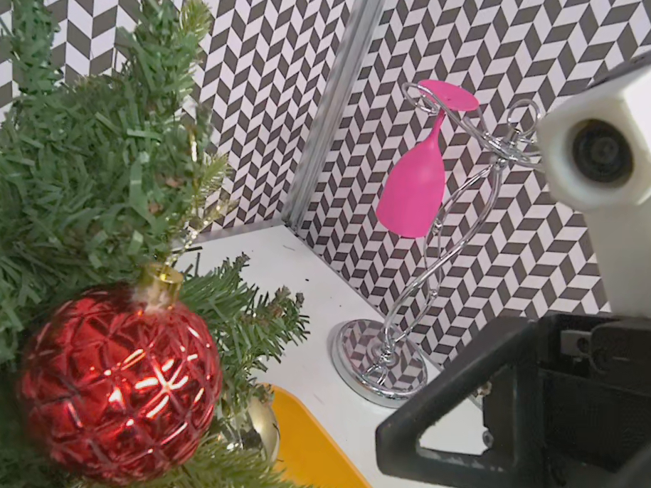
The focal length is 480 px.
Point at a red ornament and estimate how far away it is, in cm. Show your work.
Location: (122, 382)
Endpoints: (78, 299), (165, 472)
Size in the image = √((165 - 78)² + (472 - 299)²) = 194 px
Physical size ≈ 5.0 cm
Distance = focal length · physical size / size in the image = 480 · 5.0 / 194 = 12.4 cm
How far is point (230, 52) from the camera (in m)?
0.63
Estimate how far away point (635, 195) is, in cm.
14.0
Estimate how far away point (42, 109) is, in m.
0.15
